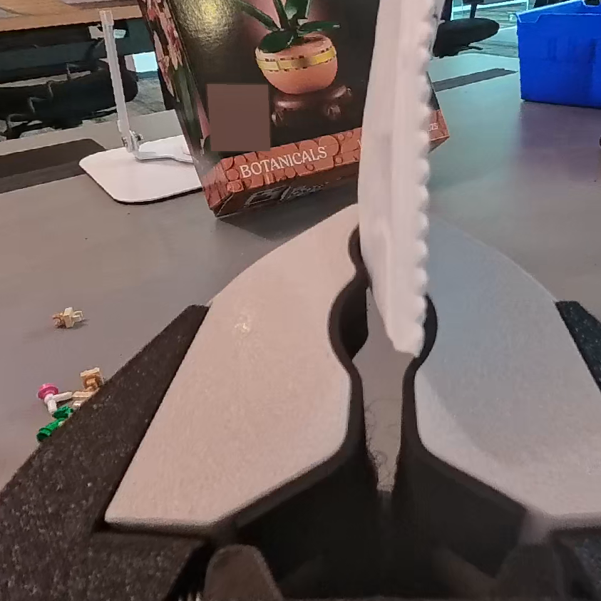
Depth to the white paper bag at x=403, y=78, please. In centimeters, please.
Maybe 6 centimeters.
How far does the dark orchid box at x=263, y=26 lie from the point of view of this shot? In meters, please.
I'd estimate 0.40 meters.
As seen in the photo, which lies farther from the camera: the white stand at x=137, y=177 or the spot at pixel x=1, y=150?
The spot at pixel x=1, y=150 is farther.
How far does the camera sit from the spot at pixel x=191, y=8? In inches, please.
15 inches or so.
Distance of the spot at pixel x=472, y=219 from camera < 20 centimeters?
no
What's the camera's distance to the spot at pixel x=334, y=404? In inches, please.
Looks like 3 inches.
